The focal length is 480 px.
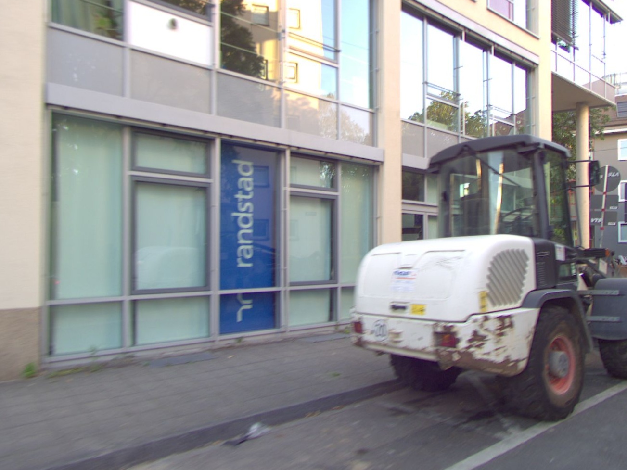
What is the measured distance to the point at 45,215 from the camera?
5.73 meters

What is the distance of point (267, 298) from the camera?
7.91 meters

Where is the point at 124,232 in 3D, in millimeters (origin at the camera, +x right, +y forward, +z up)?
(-2497, 6408, 36)

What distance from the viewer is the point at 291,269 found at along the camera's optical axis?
8.21m

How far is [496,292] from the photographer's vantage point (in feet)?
12.9

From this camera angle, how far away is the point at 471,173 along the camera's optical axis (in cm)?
542

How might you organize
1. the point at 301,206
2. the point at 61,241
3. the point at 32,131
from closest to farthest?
1. the point at 32,131
2. the point at 61,241
3. the point at 301,206

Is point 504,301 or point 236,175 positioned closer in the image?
point 504,301

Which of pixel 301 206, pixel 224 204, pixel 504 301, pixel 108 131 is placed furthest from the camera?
pixel 301 206

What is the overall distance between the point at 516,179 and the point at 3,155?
550 cm

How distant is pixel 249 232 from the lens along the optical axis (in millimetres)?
7766

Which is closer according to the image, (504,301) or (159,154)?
(504,301)

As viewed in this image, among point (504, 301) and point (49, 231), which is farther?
point (49, 231)

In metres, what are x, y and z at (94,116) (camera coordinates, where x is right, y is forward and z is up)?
(-2.75, 6.10, 1.43)

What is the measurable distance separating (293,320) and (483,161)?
417 cm

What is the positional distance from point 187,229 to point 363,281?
10.9 ft

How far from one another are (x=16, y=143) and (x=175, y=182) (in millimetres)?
1951

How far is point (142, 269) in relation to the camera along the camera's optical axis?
6.66 meters

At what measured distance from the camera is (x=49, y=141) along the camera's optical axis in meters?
5.81

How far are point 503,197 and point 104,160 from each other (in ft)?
16.6

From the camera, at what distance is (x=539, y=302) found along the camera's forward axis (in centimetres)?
405

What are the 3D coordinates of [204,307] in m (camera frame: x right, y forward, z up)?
(-1.63, 7.20, -1.05)

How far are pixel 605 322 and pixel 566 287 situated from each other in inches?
62.0
